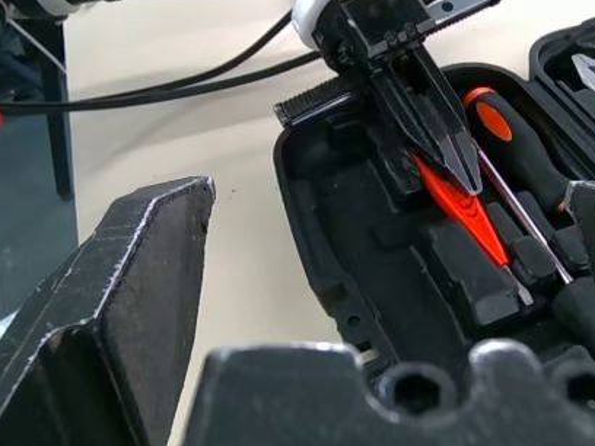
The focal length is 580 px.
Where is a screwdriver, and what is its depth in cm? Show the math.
Location: (511, 142)
Edges: (498, 166), (537, 134)
Apparent size = sqrt((537 - 498)^2 + (166 - 134)^2) = 50 px
Actual size ≈ 2.5 cm
Depth = focal length * actual size / apparent size = 580 * 2.5 / 50 = 29.0 cm
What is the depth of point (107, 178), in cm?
32.3
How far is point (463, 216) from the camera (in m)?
0.26
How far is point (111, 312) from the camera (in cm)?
6.0
